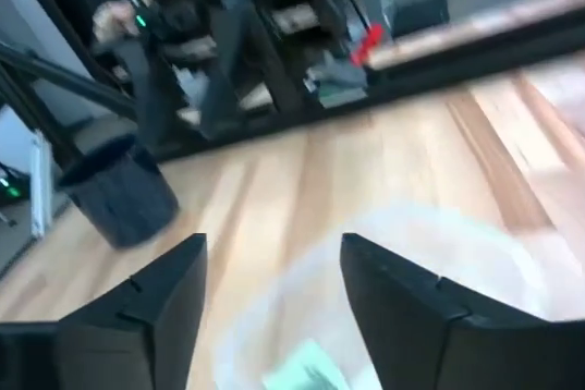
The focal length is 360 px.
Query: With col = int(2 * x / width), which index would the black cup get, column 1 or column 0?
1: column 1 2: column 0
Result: 2
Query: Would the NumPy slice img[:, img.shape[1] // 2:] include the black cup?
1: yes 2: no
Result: 2
